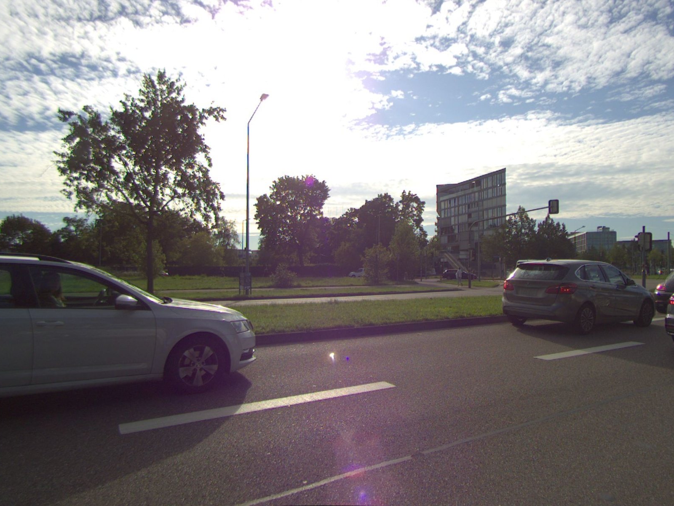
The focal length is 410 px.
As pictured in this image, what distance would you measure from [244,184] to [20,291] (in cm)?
1936

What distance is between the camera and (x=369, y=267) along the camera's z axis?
123 feet

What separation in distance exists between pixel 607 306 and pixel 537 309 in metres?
1.72

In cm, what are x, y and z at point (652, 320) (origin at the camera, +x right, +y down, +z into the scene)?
(550, 113, 733)

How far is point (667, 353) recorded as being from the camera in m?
7.08

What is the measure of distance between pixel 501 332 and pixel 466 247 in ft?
89.9

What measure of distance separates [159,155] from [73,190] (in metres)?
4.37

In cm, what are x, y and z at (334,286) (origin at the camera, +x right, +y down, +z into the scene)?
(-16, 217, 2763)

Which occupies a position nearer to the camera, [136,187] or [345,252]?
[136,187]

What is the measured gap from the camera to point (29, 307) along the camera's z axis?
384 centimetres

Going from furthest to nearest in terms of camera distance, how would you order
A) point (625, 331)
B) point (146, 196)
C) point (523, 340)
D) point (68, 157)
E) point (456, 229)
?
point (456, 229) → point (146, 196) → point (68, 157) → point (625, 331) → point (523, 340)

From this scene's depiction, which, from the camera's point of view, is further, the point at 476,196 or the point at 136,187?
the point at 476,196

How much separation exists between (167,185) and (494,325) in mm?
17307

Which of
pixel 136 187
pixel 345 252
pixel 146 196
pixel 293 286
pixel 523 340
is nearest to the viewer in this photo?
pixel 523 340

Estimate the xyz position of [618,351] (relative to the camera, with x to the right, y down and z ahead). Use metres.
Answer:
(4.85, 1.62, 7.24)

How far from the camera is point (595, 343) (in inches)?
298

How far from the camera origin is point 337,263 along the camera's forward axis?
75771mm

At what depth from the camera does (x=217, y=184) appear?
24.4 meters

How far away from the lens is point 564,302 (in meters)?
8.85

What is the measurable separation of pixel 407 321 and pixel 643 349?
4.19 metres

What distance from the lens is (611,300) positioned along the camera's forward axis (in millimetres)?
9553

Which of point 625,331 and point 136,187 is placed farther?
point 136,187

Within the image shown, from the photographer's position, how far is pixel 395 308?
1047 centimetres
